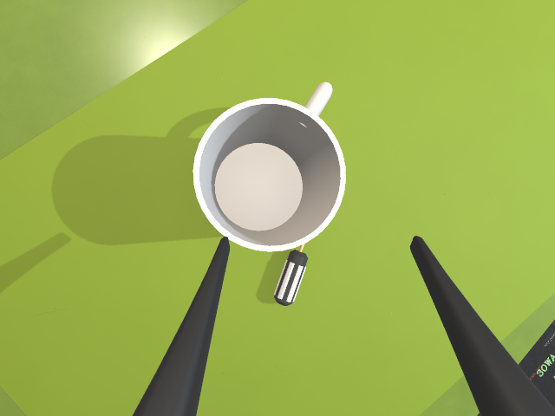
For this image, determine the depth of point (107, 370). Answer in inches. 9.0 in
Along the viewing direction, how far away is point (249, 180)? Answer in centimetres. 23.8 cm
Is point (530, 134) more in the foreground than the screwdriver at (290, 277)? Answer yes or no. no
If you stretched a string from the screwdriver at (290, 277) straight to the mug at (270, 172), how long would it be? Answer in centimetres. 8.9 cm
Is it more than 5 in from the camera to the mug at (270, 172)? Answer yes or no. yes
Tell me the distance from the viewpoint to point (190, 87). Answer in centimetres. 23.5 cm
